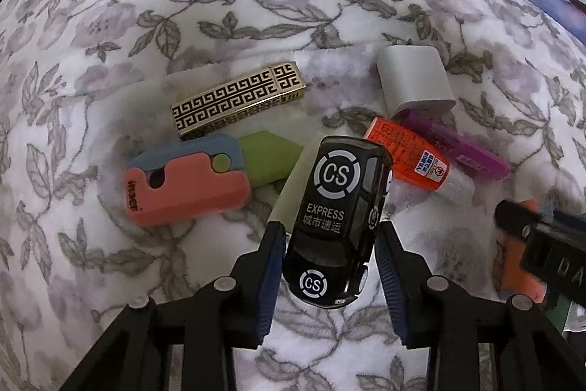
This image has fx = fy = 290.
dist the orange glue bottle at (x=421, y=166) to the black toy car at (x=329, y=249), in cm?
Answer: about 8.1 centimetres
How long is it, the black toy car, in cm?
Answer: about 6.9 centimetres
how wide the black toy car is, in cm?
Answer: about 3.0 centimetres
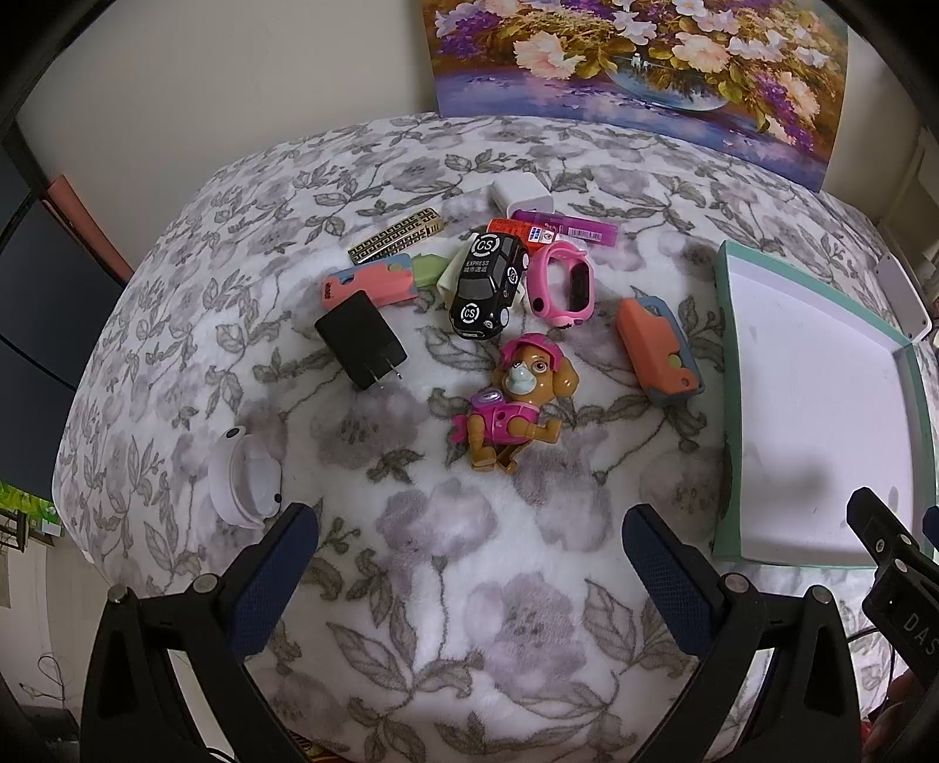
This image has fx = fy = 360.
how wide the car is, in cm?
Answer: about 3.4 centimetres
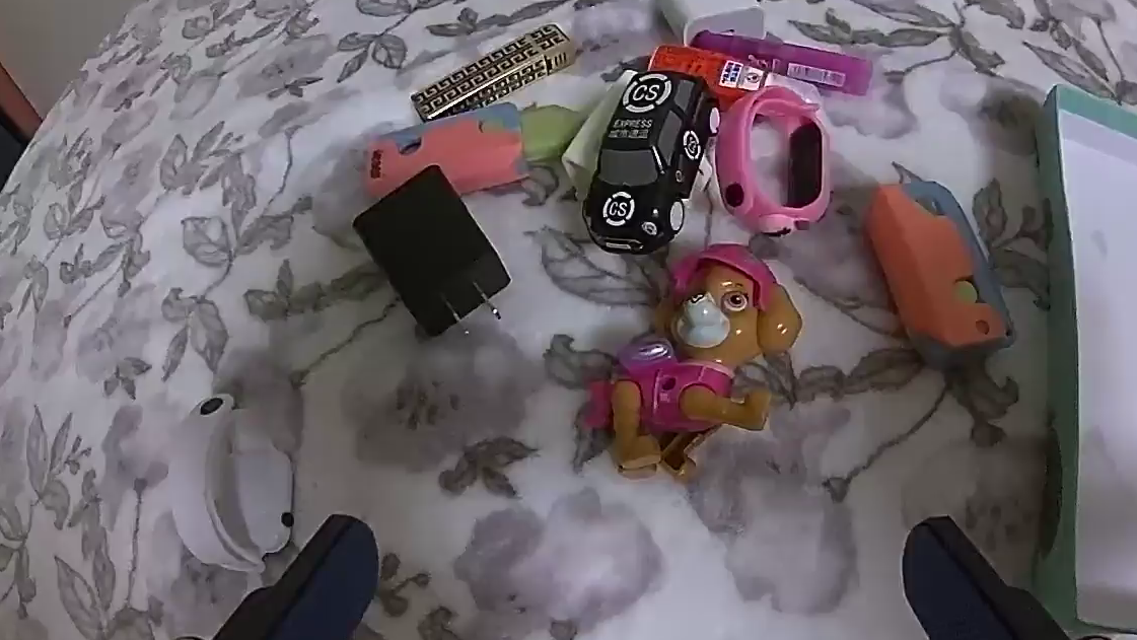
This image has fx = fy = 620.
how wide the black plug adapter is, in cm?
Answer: about 3.8 centimetres
